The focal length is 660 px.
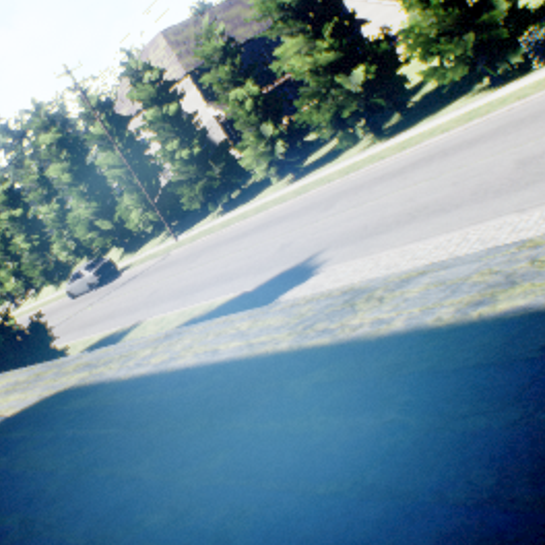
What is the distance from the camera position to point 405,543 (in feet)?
4.73

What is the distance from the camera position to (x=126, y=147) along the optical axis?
4018 centimetres

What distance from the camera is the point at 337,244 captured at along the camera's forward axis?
1819 centimetres

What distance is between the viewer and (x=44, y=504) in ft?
8.52

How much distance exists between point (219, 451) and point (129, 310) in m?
25.1

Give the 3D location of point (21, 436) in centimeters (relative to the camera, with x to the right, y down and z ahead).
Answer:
(-166, 107, 420)

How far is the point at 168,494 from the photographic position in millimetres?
2197

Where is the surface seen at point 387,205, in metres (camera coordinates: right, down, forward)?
(3.02, -1.93, 19.08)

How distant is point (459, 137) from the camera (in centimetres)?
2191

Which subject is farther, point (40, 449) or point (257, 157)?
point (257, 157)

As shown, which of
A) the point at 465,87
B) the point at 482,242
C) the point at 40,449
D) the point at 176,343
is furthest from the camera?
the point at 465,87

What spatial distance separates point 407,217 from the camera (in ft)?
55.3

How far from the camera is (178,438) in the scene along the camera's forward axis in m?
2.77

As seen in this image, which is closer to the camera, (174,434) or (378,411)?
(378,411)

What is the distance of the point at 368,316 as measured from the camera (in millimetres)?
3586

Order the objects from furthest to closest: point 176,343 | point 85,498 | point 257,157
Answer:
point 257,157
point 176,343
point 85,498

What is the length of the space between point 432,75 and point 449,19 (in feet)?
7.25

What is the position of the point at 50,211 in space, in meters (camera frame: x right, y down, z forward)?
(-16.96, -4.67, 47.90)

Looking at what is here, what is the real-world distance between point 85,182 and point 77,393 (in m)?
41.2

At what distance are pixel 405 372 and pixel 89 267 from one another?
3845 cm

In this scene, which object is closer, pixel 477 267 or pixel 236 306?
pixel 477 267

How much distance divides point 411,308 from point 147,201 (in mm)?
38095

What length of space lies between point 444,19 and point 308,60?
18.3ft
